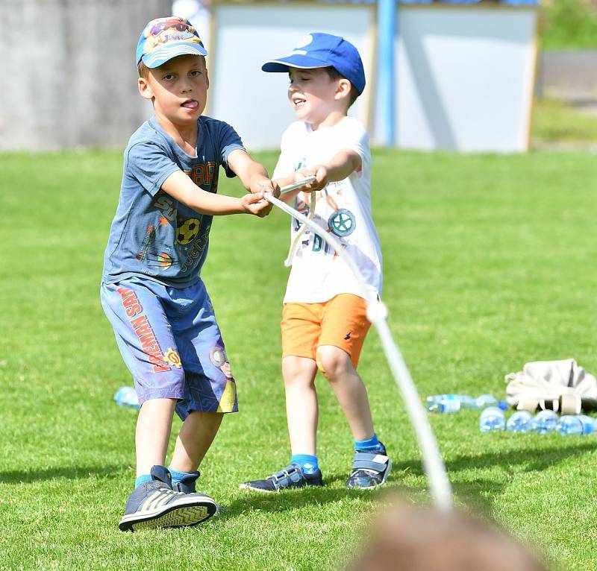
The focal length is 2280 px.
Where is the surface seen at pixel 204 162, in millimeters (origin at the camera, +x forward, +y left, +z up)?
(8117, 336, 437)

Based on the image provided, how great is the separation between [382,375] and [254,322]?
10.4 feet

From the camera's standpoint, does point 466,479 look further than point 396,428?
No

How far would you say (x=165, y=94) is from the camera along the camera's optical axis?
26.0 ft

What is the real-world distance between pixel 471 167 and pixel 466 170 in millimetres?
486

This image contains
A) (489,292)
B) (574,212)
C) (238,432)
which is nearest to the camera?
(238,432)

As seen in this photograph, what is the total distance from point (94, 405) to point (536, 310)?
5.72 metres

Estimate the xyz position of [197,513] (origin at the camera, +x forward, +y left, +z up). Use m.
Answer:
(7.51, 0.33, -0.75)

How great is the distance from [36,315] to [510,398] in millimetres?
5636

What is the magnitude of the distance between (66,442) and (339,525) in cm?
275

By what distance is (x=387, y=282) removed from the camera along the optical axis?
19.1 metres

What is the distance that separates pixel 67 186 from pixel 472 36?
8506mm

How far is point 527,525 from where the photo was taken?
7.95 m

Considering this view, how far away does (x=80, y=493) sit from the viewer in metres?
8.88

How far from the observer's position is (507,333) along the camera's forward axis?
1518 cm

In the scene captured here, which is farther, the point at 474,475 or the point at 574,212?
the point at 574,212

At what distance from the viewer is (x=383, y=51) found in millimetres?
34031

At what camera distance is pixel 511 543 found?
2.65m

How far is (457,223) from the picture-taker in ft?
82.5

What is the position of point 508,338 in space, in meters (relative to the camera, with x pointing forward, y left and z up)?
(14.87, -1.37, -0.35)

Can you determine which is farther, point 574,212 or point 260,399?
point 574,212

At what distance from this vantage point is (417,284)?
62.1 feet

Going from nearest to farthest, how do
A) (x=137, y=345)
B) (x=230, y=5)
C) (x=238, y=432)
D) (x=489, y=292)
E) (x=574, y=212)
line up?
(x=137, y=345) < (x=238, y=432) < (x=489, y=292) < (x=574, y=212) < (x=230, y=5)
